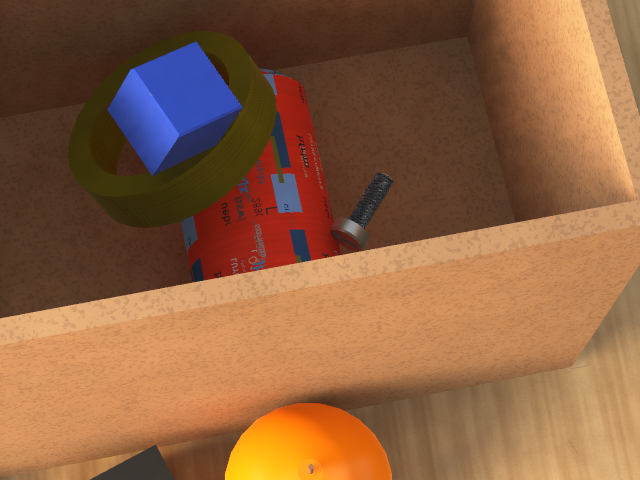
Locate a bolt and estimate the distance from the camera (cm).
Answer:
(362,214), 80.8 cm

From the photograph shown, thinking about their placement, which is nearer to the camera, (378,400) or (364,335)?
(364,335)

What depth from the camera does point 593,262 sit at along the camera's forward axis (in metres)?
0.68

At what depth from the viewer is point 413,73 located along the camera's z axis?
2.960 feet

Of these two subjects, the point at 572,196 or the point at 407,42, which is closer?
the point at 572,196

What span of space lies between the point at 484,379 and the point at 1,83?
0.29m

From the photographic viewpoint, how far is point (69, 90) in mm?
873

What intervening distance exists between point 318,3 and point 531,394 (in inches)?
8.82

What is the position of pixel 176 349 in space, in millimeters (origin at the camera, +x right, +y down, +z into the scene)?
(-58, 44, 676)

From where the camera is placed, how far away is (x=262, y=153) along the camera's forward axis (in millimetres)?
805

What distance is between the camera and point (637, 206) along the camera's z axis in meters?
0.65

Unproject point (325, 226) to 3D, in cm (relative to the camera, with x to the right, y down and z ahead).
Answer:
(0.3, -0.7, 81.0)

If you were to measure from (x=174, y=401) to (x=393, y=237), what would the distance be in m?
0.17

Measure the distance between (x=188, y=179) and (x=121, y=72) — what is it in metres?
0.09

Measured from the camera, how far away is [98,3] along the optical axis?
0.79m

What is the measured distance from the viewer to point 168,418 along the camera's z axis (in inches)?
30.79

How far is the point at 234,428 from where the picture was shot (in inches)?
32.65
